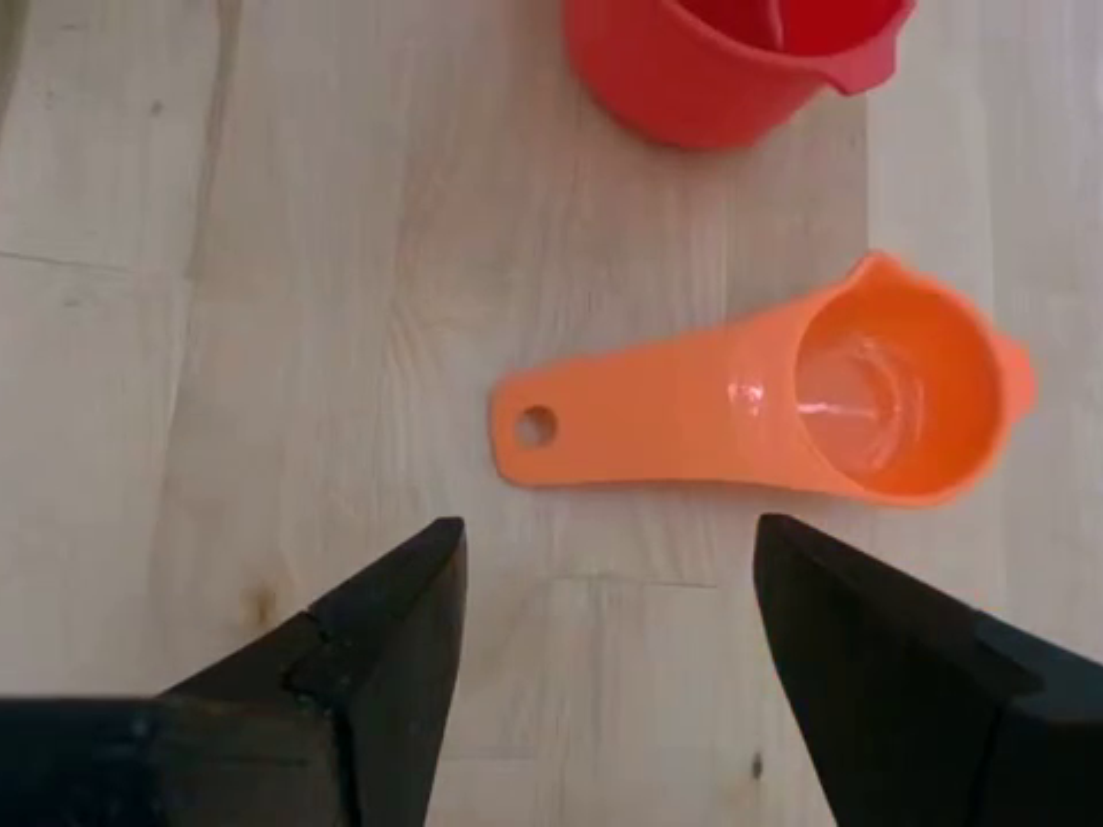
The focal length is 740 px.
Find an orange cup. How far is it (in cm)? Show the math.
Location: (851, 393)
Endpoints: (562, 361), (1033, 387)
Size in pixels = √((1033 - 562)² + (387 - 361)²) = 472 px
True size ≈ 11.9 cm
Distance from the camera = focal length · true size / size in pixels = 740 · 11.9 / 472 = 18.7 cm
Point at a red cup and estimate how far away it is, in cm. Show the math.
Location: (708, 67)
Endpoints: (580, 74), (890, 74)
Size in pixels = 890 - 580 = 310 px
True size ≈ 7.6 cm
Distance from the camera = focal length · true size / size in pixels = 740 · 7.6 / 310 = 18.1 cm
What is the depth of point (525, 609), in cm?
18.3
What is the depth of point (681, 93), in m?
0.18
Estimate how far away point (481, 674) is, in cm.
17.8
